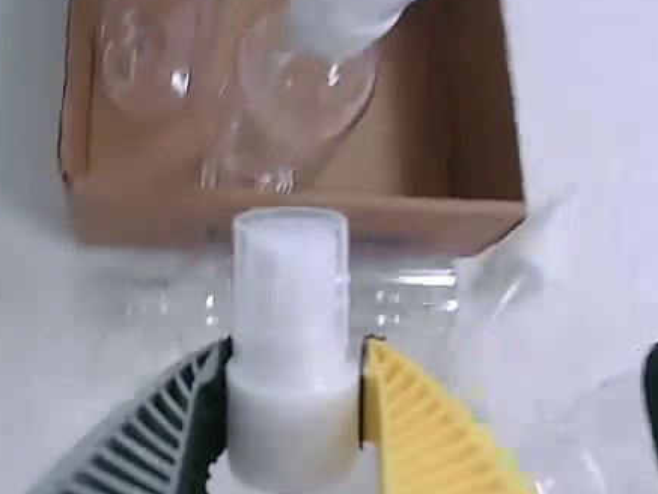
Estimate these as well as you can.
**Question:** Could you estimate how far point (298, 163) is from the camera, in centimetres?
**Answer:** Around 22.1 cm.

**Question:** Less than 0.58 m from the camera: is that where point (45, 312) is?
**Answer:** Yes.

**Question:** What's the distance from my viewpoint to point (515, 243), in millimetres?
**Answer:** Around 307 mm.

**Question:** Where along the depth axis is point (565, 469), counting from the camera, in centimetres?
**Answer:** Around 27.6 cm.

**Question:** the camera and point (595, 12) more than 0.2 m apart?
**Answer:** Yes.

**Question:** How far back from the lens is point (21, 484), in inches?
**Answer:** Around 8.5 in.

